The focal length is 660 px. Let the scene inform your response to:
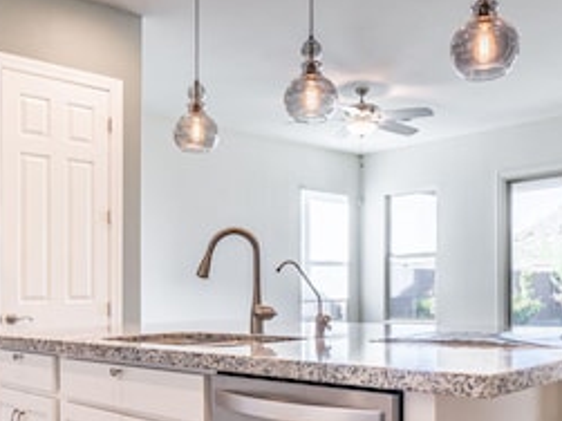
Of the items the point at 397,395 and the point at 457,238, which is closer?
the point at 397,395

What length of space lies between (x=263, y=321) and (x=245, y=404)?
907 millimetres

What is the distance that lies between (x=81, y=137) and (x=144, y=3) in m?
0.99

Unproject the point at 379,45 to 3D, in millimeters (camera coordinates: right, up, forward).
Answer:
(777, 1249, 5219)

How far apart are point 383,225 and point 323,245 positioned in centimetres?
90

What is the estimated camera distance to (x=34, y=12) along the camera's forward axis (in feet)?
13.9

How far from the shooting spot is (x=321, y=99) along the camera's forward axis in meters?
2.93

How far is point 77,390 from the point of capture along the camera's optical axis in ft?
7.16

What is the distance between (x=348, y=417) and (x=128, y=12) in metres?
3.99

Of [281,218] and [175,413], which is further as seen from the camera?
[281,218]

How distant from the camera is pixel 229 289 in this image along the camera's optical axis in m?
7.99

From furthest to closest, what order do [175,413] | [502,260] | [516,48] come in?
[502,260] > [516,48] > [175,413]

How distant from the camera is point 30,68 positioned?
415cm

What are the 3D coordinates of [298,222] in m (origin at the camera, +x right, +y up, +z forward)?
(0.26, -0.19, 8.63)

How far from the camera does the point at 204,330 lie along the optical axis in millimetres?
2635

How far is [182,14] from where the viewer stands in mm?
4721

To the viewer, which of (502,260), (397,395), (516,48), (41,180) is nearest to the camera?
(397,395)

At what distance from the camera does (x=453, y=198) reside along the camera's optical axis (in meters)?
8.24

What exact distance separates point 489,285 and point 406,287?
4.59 feet

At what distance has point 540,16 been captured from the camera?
15.2ft

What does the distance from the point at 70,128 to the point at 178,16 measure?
3.70 feet

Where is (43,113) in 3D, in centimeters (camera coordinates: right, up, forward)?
(-141, 57, 418)

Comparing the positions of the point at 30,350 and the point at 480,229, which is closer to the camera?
the point at 30,350
